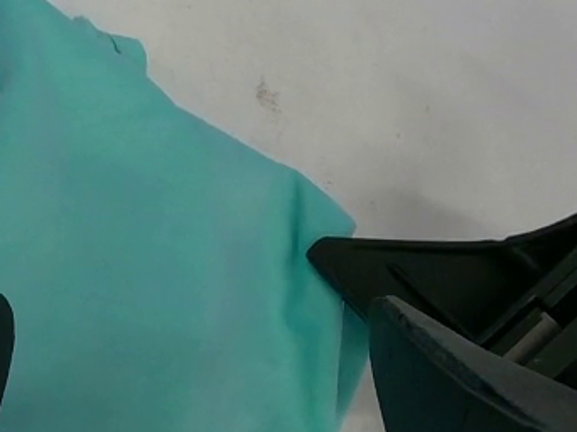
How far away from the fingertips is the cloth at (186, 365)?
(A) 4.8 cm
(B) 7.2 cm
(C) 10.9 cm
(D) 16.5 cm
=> C
